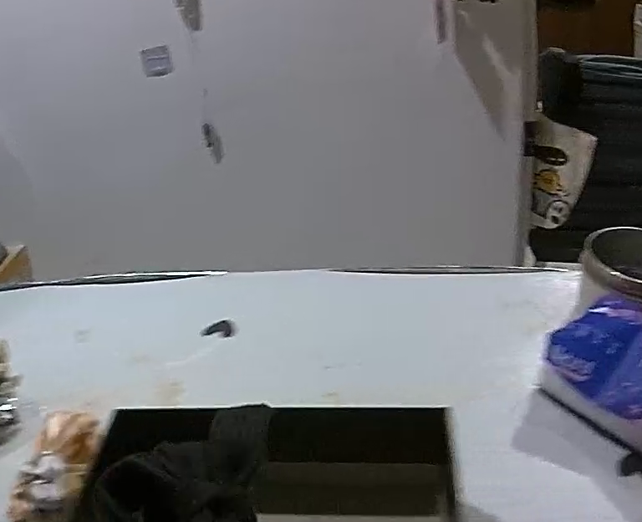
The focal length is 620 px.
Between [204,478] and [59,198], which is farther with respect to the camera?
[59,198]

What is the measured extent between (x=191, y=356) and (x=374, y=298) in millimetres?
173

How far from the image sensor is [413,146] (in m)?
1.170

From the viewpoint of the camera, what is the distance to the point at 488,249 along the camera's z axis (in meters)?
1.263

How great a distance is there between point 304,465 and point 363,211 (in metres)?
0.916

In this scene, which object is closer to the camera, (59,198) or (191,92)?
(191,92)

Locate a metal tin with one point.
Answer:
(641,278)

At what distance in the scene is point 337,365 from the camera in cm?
48.5

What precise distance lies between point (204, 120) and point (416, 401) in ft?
2.875

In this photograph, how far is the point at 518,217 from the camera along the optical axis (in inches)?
48.61

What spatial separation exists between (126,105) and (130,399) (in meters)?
0.851

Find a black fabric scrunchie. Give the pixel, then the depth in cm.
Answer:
(205, 505), 12.9 cm

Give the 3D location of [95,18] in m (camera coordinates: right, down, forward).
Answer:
(-0.407, -0.485, 1.082)

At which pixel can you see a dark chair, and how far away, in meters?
[624, 145], 1.160 meters

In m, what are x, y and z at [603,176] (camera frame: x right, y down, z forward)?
(0.584, -0.197, 1.192)

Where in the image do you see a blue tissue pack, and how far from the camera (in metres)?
(632, 366), 0.378 metres

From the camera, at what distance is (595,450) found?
384 mm

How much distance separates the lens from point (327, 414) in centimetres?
34.1

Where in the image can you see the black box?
[444, 471]

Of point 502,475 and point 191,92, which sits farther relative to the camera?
point 191,92

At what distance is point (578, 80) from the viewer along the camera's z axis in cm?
111.6

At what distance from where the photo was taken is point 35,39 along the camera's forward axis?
110.3 cm
